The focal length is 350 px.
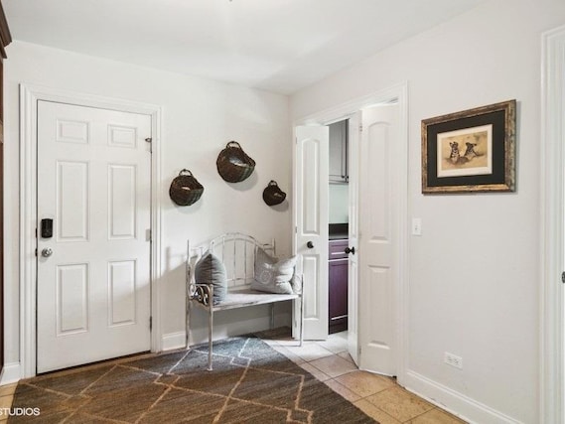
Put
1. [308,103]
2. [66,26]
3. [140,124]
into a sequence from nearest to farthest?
[66,26] < [140,124] < [308,103]

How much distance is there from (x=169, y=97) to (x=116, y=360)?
2273 millimetres

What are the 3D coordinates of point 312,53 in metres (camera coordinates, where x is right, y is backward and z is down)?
(0.23, -2.72, -1.23)

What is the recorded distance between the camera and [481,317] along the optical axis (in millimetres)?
2069

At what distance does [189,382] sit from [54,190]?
1.76 m

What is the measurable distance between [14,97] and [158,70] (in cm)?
109

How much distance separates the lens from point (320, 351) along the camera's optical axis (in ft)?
10.2

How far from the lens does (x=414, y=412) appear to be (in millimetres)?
2180

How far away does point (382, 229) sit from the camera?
105 inches

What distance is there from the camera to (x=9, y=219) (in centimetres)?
244

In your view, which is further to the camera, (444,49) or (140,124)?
(140,124)

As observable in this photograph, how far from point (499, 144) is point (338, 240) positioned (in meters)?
1.87

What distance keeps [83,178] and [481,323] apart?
294 cm

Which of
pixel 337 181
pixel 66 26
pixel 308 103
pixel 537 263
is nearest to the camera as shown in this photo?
pixel 537 263

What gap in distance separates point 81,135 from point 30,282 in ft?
3.83

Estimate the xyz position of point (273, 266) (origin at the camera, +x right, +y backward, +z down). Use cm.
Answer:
(-8, -324, 51)

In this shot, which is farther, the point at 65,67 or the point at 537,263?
the point at 65,67

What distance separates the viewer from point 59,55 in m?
2.59

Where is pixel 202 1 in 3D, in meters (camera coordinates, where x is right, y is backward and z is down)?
(-0.47, -2.01, -1.22)

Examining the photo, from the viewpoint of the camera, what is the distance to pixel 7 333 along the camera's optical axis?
8.00 ft

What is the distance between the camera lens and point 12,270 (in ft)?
8.06

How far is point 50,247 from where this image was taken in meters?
2.59

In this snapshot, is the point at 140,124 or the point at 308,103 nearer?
the point at 140,124
